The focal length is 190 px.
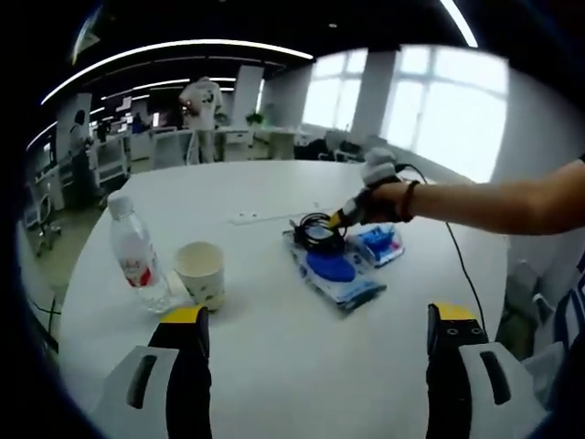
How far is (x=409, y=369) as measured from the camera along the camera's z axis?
19.1cm

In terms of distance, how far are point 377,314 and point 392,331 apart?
0.041m

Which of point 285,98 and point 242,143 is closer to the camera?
point 242,143

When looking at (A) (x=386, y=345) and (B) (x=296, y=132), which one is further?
(B) (x=296, y=132)

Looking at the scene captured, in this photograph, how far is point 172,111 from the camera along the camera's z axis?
178.9 centimetres

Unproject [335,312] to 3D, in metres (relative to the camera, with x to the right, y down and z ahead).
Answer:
(0.035, 0.132, 0.274)

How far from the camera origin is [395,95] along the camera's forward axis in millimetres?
2156

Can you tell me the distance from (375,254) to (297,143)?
9.357 feet

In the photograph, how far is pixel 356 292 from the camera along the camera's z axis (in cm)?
29.0

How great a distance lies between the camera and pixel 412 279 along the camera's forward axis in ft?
1.191

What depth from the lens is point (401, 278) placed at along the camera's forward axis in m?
0.362

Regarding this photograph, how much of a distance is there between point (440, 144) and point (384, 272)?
232.1 cm

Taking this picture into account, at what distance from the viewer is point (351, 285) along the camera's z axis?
1.033 ft

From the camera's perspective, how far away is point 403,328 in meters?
0.255

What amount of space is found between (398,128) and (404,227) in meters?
2.360

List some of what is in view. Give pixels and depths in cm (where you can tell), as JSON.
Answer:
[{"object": "smaller blue packet", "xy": [379, 243], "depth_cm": 42.6}, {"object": "coiled black cable", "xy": [318, 230]}, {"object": "thin black cord", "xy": [459, 253]}, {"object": "paper cup", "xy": [201, 274]}, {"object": "round white table", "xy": [274, 366], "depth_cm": 18.5}, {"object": "blue-and-white packet", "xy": [334, 271], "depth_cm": 33.8}]

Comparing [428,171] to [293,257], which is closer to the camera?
[293,257]

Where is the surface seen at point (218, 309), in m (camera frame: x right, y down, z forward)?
(-0.135, 0.121, 0.236)
